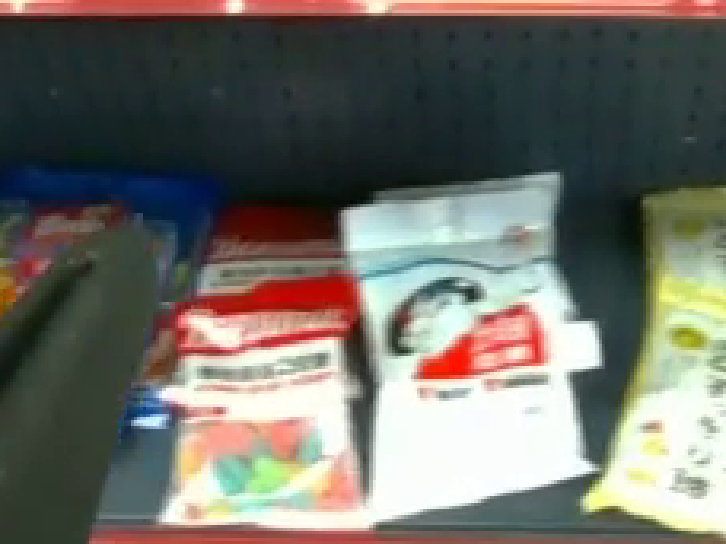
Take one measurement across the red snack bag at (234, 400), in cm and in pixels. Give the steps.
True size ≈ 11.4 cm
Edge pixels: (170, 400), (345, 400)
Apparent size = 345 − 170 = 175 px
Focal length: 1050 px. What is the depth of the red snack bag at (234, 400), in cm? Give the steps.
Distance from the camera = focal length × true size ÷ apparent size = 1050 × 11.4 ÷ 175 = 68.4 cm
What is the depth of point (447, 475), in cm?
64.2
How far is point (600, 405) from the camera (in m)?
0.679
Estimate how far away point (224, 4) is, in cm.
33.5
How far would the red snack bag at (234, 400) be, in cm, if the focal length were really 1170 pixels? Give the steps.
Distance from the camera = focal length × true size ÷ apparent size = 1170 × 11.4 ÷ 175 = 76.2 cm
